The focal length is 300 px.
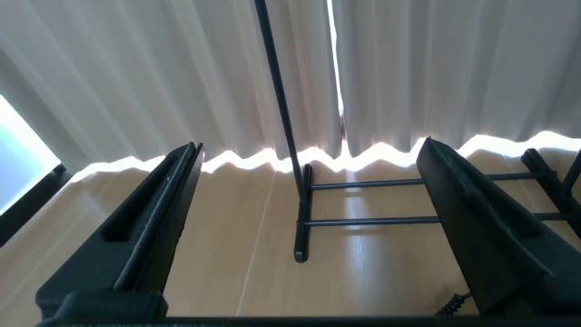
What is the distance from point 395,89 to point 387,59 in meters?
0.107

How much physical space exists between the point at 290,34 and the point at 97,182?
118.8 centimetres

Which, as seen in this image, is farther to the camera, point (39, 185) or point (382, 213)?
point (39, 185)

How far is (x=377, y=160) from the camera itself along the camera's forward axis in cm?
116.7

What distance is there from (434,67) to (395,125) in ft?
0.761

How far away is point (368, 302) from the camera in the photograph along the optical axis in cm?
78.3

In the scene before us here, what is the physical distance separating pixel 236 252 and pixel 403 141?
717 mm

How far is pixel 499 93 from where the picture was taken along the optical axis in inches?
37.27

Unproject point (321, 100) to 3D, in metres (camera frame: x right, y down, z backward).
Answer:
(0.121, -0.217, -1.062)

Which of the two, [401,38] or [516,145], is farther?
[516,145]

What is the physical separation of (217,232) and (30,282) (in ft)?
2.299

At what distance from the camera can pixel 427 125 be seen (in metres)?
1.081

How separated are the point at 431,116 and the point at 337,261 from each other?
599 millimetres

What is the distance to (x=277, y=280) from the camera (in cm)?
88.8

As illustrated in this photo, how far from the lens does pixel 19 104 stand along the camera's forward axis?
1.287 meters

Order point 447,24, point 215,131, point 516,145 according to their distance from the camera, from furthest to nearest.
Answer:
point 215,131
point 516,145
point 447,24

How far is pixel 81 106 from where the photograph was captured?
4.219ft

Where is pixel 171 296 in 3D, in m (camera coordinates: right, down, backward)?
(-0.359, 0.416, -0.919)

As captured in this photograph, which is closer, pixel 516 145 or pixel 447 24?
pixel 447 24

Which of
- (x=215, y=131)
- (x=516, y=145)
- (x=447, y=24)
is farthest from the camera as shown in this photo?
(x=215, y=131)

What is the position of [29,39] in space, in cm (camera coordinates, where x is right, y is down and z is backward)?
(-93.5, -44.1, -108.8)

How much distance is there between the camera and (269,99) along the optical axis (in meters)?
1.072

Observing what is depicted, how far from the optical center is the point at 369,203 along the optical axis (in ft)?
3.345
